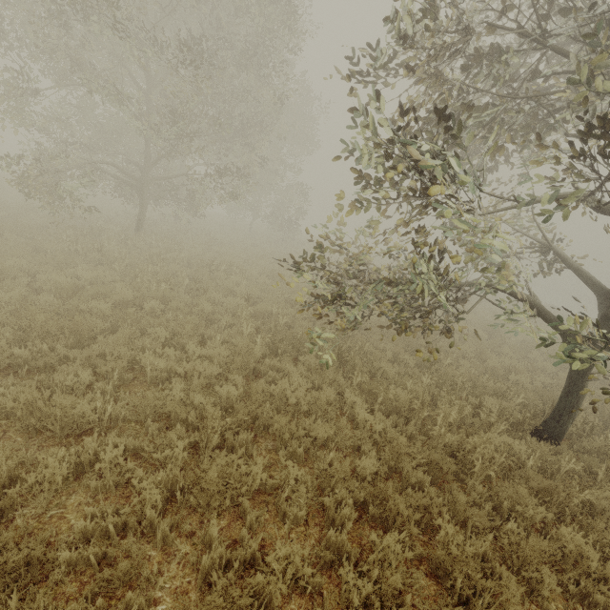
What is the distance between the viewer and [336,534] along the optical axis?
11.8ft

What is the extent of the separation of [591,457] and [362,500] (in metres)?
5.50

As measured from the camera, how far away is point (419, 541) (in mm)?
4156

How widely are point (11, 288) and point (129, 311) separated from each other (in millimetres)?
3004

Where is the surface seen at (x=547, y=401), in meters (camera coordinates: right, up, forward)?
(7.24, -2.89, 9.11)

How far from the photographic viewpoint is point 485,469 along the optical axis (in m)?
5.12

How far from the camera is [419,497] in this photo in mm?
4293

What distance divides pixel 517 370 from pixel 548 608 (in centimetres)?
748

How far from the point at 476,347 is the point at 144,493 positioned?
1202 cm

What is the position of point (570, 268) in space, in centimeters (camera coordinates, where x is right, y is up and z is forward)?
(622, 86, 715)

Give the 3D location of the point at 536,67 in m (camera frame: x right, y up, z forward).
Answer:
(3.50, 3.60, 4.62)

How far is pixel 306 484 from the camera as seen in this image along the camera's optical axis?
405cm

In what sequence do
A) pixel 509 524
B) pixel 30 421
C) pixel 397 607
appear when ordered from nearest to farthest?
pixel 397 607, pixel 30 421, pixel 509 524

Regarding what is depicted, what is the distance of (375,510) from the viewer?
421cm

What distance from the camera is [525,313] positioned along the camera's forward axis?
6188 millimetres

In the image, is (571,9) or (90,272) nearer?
(571,9)

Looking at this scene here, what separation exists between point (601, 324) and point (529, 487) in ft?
12.1

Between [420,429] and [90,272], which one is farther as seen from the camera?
[90,272]

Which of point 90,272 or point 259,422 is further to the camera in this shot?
point 90,272

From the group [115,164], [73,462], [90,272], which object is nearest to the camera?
[73,462]

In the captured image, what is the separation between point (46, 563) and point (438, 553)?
4.28m

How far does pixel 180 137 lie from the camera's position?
1184 centimetres

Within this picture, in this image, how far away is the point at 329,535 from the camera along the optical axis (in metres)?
3.63
